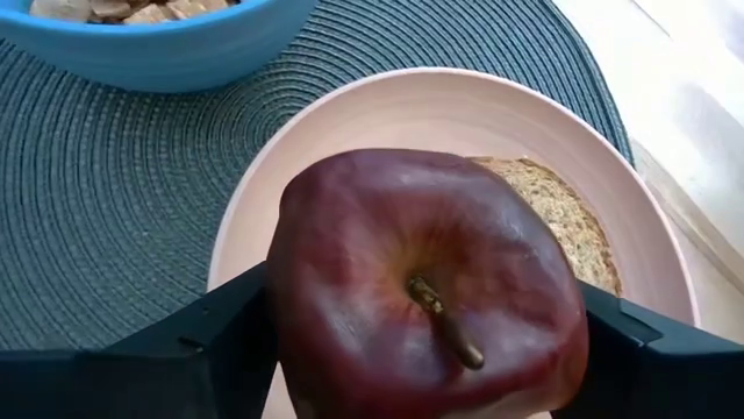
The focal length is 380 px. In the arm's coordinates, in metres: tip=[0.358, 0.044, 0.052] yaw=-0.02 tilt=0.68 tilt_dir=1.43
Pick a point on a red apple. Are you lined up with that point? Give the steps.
Red apple: at (424, 290)
Spot straight below the gripper: (409, 272)
Error right in the image ≈ -0.005 m (as if seen from straight overhead; perspective puts the point's pixel right of the landing spot)
Error up in the image ≈ -0.009 m
Image right, in the arm's axes = (cos(yaw), sin(yaw)) = (cos(-0.02), sin(-0.02)) = (1.000, -0.020)
Image up, in the arm's axes = (-sin(yaw), cos(yaw)) = (0.020, 1.000)
Move = error right × image right + error up × image up = -0.005 × (1.000, -0.020) + (-0.009) × (0.020, 1.000) = (-0.005, -0.009) m
New position = tip + move = (0.358, 0.044) + (-0.005, -0.009) = (0.353, 0.035) m
Distance to move = √((-0.005)² + (-0.009)²) = 0.010 m
Lined up (within 0.02 m)? 0.010 < 0.02, so yes
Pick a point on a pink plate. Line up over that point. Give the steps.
Pink plate: at (348, 116)
Spot straight below the gripper: (409, 272)
Error right in the image ≈ -0.017 m
Error up in the image ≈ 0.075 m
Image right, in the arm's axes = (cos(yaw), sin(yaw)) = (cos(-0.02), sin(-0.02)) = (1.000, -0.020)
Image up, in the arm's axes = (-sin(yaw), cos(yaw)) = (0.020, 1.000)
Move = error right × image right + error up × image up = -0.017 × (1.000, -0.020) + 0.075 × (0.020, 1.000) = (-0.016, 0.075) m
New position = tip + move = (0.358, 0.044) + (-0.016, 0.075) = (0.342, 0.119) m
Distance to move = √((-0.016)² + 0.075²) = 0.077 m
Lined up to begin with (within 0.02 m)? 0.077 ≥ 0.02, so no
